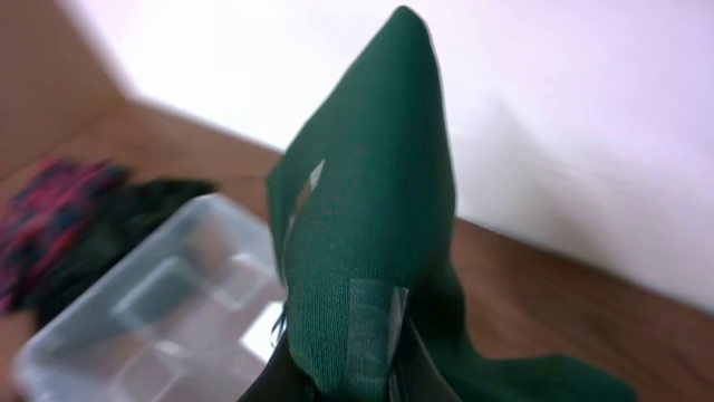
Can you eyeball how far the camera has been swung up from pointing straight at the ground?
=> 40°
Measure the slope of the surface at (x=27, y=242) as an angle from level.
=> 2°
